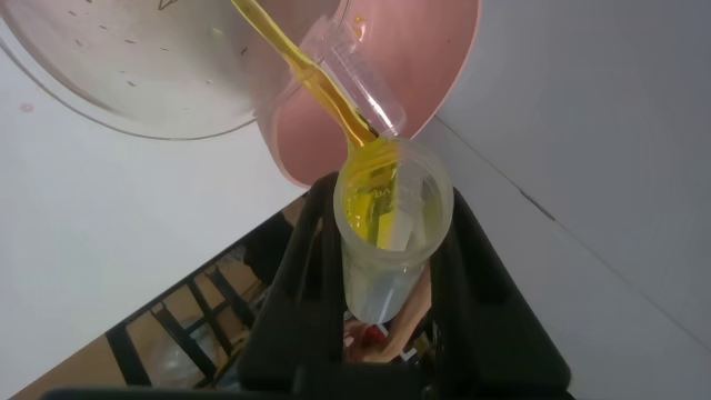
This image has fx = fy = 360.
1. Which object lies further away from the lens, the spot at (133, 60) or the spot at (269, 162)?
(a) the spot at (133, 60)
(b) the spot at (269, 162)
b
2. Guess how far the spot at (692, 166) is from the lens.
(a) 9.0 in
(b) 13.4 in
a
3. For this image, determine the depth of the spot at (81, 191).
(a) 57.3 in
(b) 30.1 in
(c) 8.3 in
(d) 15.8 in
c
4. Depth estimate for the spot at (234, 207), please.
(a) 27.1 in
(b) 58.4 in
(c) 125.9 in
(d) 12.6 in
d
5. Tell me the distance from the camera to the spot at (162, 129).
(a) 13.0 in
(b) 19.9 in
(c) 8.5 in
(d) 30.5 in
c
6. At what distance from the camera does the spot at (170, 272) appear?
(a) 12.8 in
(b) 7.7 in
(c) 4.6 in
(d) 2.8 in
a
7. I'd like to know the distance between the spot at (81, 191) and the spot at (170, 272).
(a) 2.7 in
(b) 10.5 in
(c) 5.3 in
c
